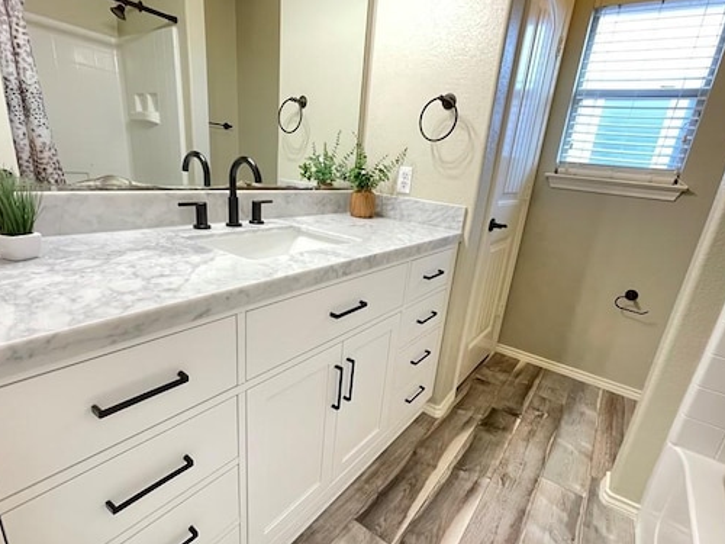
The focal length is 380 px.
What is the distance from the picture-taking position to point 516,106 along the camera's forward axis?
163cm

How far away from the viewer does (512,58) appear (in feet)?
4.86

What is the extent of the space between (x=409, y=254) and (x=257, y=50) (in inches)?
36.6

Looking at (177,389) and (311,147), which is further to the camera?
(311,147)

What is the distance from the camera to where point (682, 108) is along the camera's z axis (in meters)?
1.79

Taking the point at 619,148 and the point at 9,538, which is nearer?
the point at 9,538

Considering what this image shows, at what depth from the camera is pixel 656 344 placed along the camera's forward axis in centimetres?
200

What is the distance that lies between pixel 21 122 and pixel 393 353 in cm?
121

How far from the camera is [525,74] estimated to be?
5.32 feet

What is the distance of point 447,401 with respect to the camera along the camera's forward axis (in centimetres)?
189

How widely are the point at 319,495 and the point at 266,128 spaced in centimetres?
136

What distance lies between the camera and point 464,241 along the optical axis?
5.32ft

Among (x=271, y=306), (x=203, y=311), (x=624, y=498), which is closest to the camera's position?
(x=203, y=311)

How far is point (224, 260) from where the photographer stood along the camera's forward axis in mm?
906

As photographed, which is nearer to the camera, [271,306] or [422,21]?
[271,306]

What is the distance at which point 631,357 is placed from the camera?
81.8 inches

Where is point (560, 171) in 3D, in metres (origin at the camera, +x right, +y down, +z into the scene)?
(1.12, -0.56, 2.12)

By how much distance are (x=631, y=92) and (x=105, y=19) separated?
2205 millimetres

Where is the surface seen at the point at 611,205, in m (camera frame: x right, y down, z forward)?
(1.35, -0.35, 2.01)

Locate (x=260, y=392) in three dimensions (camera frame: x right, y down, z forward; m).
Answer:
(-0.24, 0.28, 0.87)

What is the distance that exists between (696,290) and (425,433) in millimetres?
1172

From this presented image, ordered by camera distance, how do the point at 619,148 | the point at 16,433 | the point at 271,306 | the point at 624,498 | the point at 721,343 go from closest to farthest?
1. the point at 16,433
2. the point at 271,306
3. the point at 721,343
4. the point at 624,498
5. the point at 619,148

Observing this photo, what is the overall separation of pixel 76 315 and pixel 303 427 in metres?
0.65
